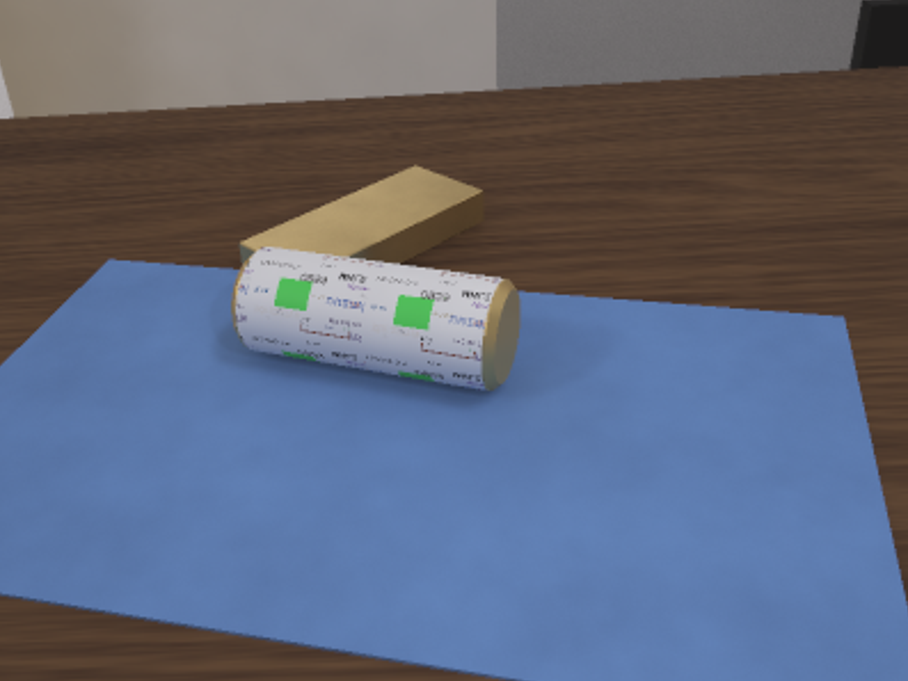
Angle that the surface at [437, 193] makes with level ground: 0 degrees
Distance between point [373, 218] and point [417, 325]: 0.15 m
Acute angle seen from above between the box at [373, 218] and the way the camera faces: 45 degrees
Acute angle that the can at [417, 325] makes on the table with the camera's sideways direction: 18 degrees
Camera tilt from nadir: 56 degrees
